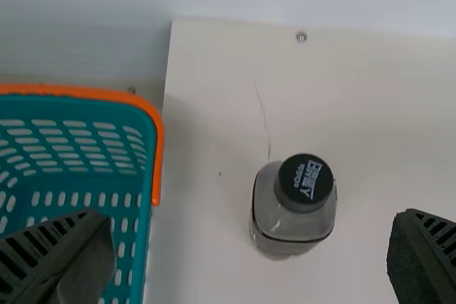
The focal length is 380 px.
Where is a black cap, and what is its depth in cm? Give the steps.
Position in the image: (303, 184)
Edges: (290, 210), (317, 156)
Size in pixels = sqrt((317 - 290)**2 + (210 - 156)**2) = 60 px
Real size ~ 4.2 cm
Depth = focal length * real size / size in pixels = 380 * 4.2 / 60 = 26.6 cm
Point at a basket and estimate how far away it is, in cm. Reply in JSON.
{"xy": [53, 152], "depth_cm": 48.4}
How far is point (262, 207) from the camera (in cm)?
28.1
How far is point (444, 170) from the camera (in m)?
0.463
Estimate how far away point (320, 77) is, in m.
0.486
